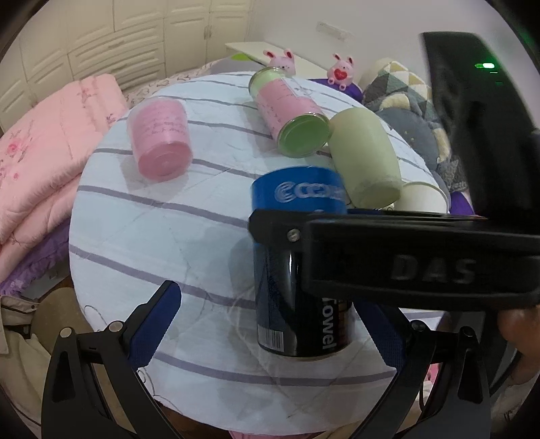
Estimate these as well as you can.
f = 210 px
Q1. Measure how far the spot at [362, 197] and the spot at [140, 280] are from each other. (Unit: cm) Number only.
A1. 21.7

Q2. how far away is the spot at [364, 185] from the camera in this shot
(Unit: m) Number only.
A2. 0.183

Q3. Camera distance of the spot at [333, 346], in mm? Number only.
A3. 97

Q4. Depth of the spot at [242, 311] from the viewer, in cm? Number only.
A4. 14.9

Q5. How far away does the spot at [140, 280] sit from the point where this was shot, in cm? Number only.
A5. 14.4

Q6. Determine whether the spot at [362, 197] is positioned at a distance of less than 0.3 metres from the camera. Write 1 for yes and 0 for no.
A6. 1

